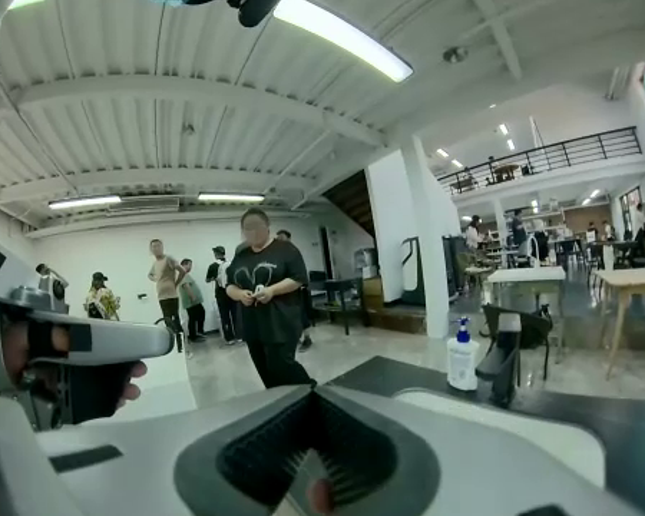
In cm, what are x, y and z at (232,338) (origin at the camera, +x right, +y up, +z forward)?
(-153.9, -137.5, 336.0)

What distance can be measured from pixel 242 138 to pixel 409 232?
266.9 cm

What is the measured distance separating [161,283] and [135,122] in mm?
2216

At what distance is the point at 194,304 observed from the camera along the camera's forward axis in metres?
3.519

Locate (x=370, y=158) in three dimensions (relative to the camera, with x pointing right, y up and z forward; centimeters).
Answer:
(68.7, 142.9, 297.1)

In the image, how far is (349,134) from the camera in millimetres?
2411

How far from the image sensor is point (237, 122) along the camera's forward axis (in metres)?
2.138

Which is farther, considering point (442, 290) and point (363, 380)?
point (442, 290)

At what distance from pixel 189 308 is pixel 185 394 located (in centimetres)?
307.5

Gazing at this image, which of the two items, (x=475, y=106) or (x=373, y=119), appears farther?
(x=373, y=119)

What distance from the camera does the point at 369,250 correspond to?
4.329 m

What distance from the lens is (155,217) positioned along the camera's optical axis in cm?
332.6

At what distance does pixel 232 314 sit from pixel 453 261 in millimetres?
3587

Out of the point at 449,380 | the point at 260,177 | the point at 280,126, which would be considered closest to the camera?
the point at 449,380

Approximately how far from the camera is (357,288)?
131.13 inches

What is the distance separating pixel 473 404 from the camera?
12.96 inches

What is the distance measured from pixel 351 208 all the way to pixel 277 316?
11.606 feet

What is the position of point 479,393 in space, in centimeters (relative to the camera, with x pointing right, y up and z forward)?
(34.5, -28.2, 35.7)

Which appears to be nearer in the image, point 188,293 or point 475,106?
point 475,106

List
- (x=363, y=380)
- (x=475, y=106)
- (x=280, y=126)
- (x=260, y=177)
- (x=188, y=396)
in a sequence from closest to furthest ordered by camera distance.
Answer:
(x=363, y=380), (x=188, y=396), (x=475, y=106), (x=280, y=126), (x=260, y=177)

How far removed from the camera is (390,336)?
105.16 inches

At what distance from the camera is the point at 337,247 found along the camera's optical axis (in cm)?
510.2

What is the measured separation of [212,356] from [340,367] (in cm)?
189.5
